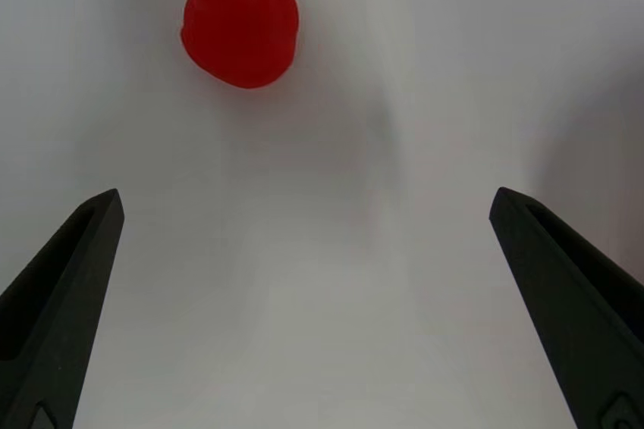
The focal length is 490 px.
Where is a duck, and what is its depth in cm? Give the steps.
Pixel: (240, 19)
Endpoints: (184, 11), (298, 24)
Apparent span = √((298 − 184)² + (24 − 11)²) = 115 px
True span ≈ 4.5 cm
Depth = focal length × true span / apparent span = 490 × 4.5 / 115 = 19.2 cm
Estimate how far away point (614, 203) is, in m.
0.203
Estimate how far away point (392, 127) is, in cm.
20.7
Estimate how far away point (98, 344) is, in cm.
20.4
